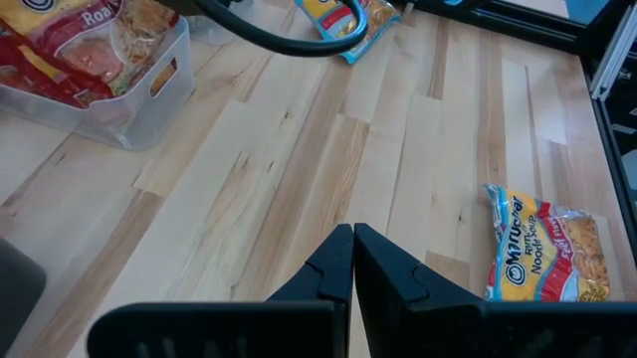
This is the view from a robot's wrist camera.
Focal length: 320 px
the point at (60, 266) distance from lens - 0.274 metres.
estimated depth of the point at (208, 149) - 0.357 metres.
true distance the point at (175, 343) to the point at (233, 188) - 0.309 metres.
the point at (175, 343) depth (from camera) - 0.036 metres.
